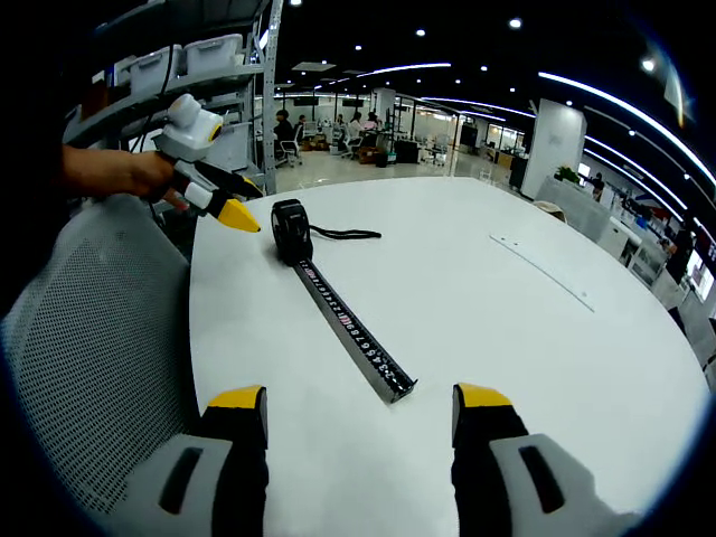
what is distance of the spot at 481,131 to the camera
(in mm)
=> Around 5223 mm.
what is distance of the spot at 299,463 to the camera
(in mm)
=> Around 137 mm.
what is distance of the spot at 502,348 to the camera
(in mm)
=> Around 239 mm.
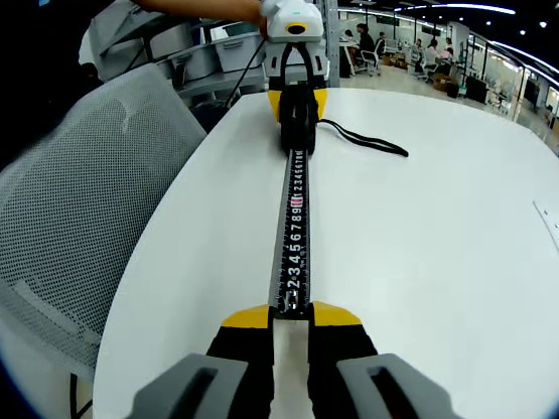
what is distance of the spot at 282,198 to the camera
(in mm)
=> Around 213 mm.
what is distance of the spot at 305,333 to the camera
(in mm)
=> Around 131 mm.
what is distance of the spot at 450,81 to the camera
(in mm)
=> Around 2692 mm.
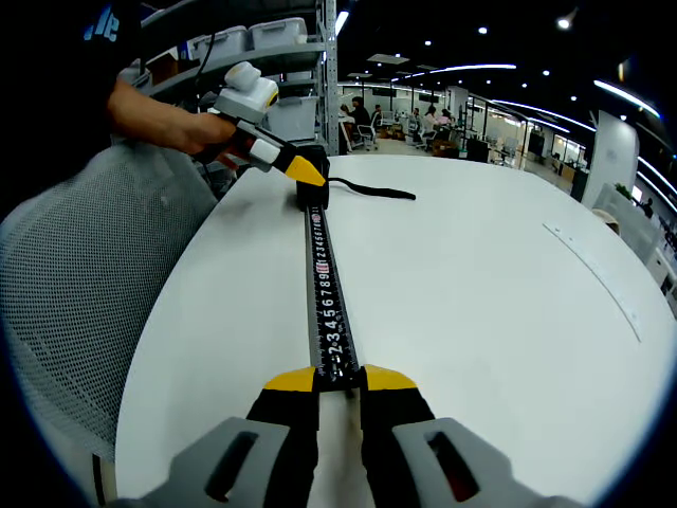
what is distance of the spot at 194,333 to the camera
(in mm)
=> Around 144 mm.
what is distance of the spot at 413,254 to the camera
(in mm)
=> Around 222 mm.
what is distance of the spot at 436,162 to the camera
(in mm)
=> Around 570 mm.
